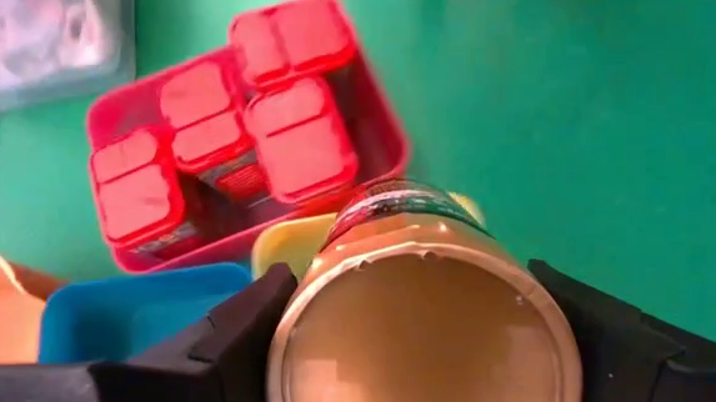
1. What distance separates the pink tray near <379, 122> from the camera in centimeters?
about 27.5 centimeters
2. What distance separates the spot at <650, 226> from the camera in centimeters?
about 28.7 centimeters
3. From this vantage point, how far off is the spot at <359, 29> in centimeters?
about 36.8 centimeters
4. Is it the case that the spot at <138, 33> is closer to the camera than the spot at <469, 385>?
no
5. Which sits further from the lens, the spot at <504, 335> or the spot at <91, 290>?
the spot at <91, 290>
6. Depth estimate for the spot at <670, 30>, please. (Unit: centimeters)
about 33.5 centimeters
